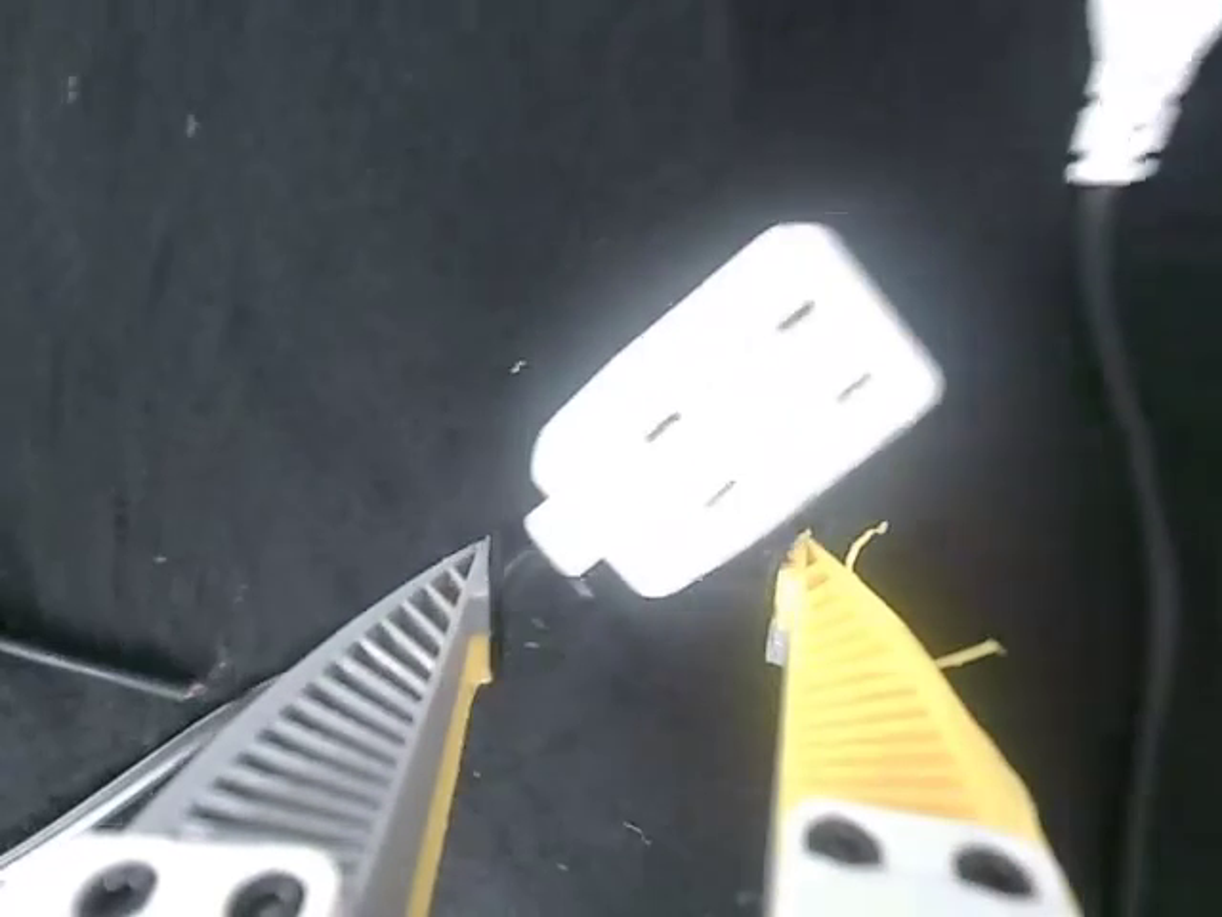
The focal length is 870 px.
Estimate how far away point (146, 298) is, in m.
0.134
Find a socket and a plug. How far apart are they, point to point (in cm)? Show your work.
Socket: at (736, 411), depth ≈ 13.5 cm
Plug: at (1144, 85), depth ≈ 12.3 cm
Gap in the image plane ≈ 7.2 cm
Depth gap = 13.5 - 12.3 = 1.2 cm
Total distance = √(gap in the image plane² + depth gap²) = √(7.2² + 1.2²) = 7.3 cm
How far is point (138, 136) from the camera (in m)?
0.130
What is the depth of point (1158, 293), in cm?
12.8
